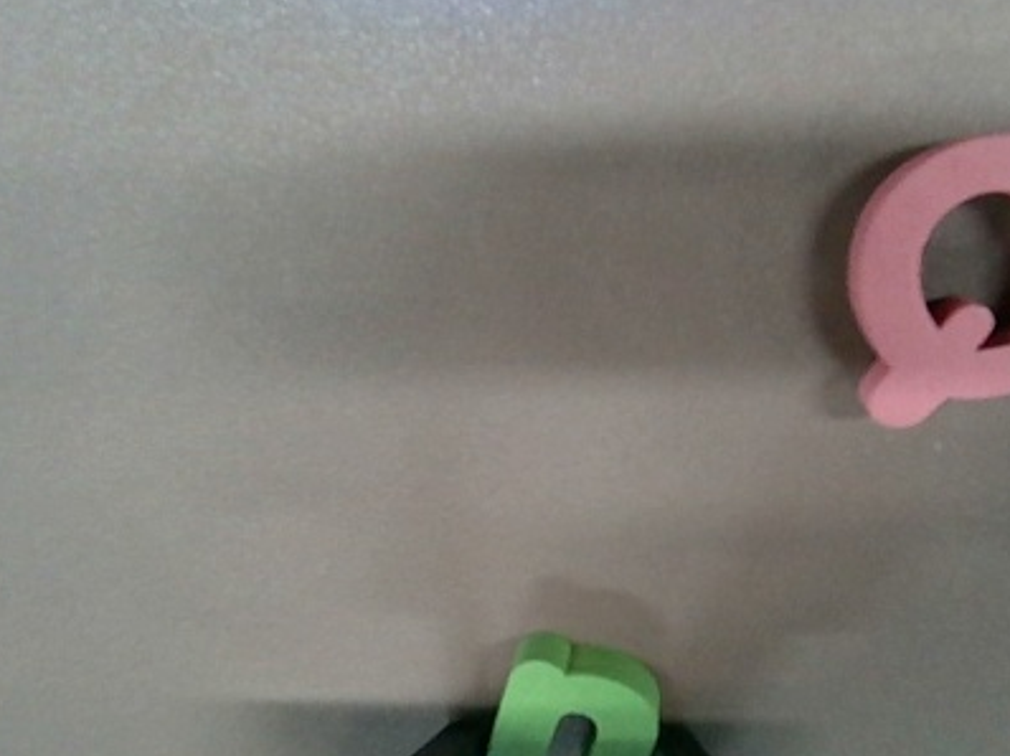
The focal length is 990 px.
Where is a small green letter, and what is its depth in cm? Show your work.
Position in the image: (572, 701)
Opposite edges: (497, 705), (654, 750)
Size in the image = √((654 − 497)² + (750 − 705)²) = 163 px
Actual size ≈ 2.3 cm
Distance = focal length × actual size / size in the image = 990 × 2.3 / 163 = 14.0 cm
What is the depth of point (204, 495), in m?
0.139
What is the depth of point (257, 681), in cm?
14.8
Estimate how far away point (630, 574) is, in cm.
14.1
